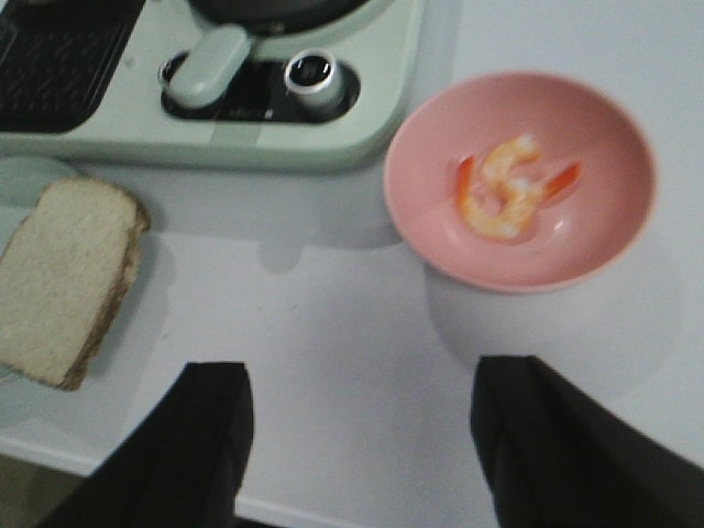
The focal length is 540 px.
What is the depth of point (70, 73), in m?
0.385
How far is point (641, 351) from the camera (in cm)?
28.3
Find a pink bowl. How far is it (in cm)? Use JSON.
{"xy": [583, 230], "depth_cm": 29.8}
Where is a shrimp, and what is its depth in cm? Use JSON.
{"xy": [521, 197], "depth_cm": 30.7}
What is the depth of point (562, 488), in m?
0.079
